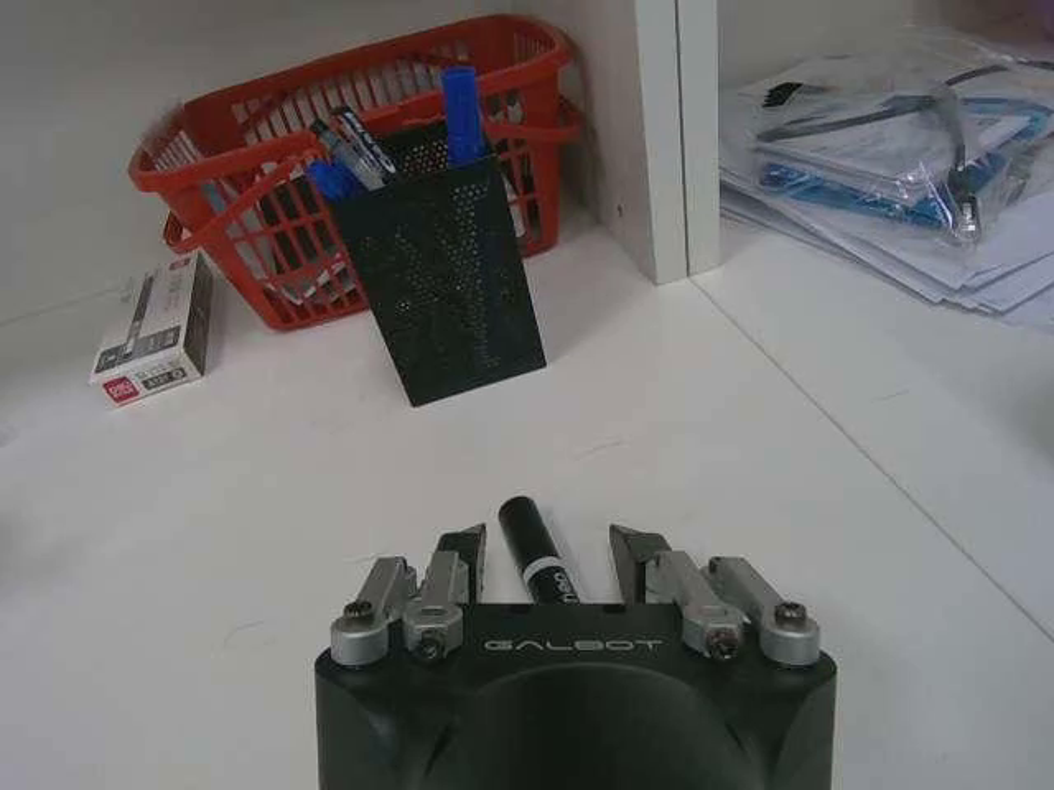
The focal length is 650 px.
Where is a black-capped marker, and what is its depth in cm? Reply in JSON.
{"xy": [534, 555], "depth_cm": 22.2}
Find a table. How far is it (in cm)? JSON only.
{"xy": [791, 492], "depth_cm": 23.9}
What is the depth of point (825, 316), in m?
0.31
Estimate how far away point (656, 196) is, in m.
0.33
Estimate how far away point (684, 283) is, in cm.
35.6
